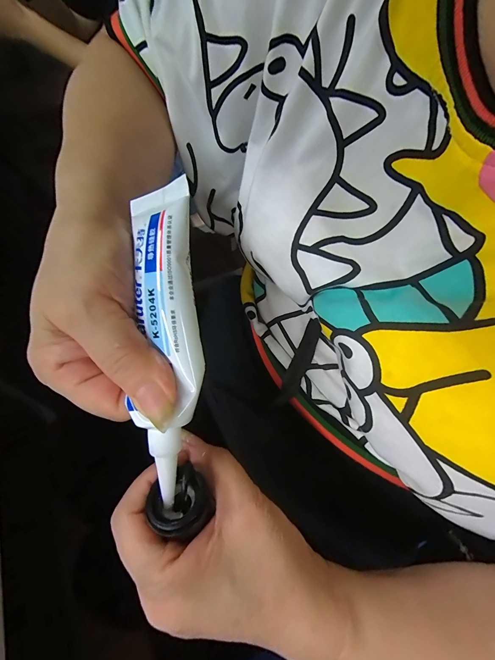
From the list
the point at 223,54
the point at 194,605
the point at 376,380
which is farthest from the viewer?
the point at 223,54

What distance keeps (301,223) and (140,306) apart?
0.115m

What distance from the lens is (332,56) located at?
158mm

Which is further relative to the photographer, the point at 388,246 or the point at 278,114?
the point at 278,114

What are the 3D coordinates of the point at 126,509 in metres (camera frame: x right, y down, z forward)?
(-0.055, 0.082, 0.134)

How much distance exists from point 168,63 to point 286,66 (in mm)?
88

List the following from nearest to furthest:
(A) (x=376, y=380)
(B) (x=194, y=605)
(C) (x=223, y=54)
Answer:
(B) (x=194, y=605)
(A) (x=376, y=380)
(C) (x=223, y=54)

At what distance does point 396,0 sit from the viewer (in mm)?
132

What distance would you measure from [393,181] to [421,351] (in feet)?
0.320

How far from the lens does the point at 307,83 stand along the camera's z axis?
0.165 m

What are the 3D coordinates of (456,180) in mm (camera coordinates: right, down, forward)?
(98, -70, 137)

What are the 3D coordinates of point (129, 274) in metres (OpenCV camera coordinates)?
(-0.053, -0.025, 0.130)

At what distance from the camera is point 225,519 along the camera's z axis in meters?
0.137

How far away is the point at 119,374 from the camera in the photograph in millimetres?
120

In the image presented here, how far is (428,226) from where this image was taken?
15.7cm

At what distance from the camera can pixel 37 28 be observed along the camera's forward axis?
18.36 inches

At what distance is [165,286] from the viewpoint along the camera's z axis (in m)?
0.126

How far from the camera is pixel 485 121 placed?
0.384 ft

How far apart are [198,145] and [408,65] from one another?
16.4 centimetres

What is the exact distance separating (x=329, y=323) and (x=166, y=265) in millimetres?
100

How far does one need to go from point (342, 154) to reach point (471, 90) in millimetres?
65

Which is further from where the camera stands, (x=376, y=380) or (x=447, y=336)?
(x=376, y=380)
